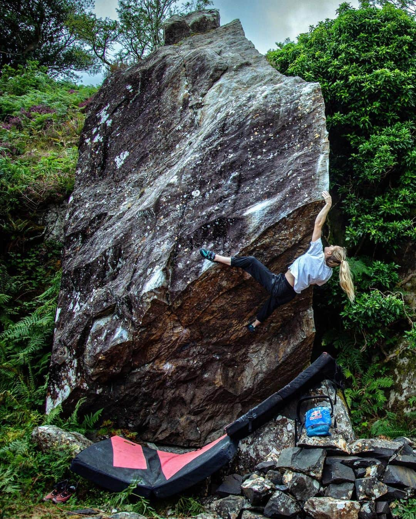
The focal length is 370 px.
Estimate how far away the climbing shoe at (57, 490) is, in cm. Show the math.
Edges: (66, 479), (46, 501)
True size parallel to the image plane ≈ 38.9 cm
Size in pixels = √((66 - 46)² + (501 - 479)²) = 30 px
Distance = focal length · true size / size in pixels = 370 · 38.9 / 30 = 479.8 cm
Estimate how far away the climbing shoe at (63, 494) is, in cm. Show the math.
Edges: (54, 503), (76, 484)
True size parallel to the image plane ≈ 38.4 cm
Size in pixels = √((76 - 54)² + (503 - 484)²) = 29 px
Distance = focal length · true size / size in pixels = 370 · 38.4 / 29 = 489.9 cm
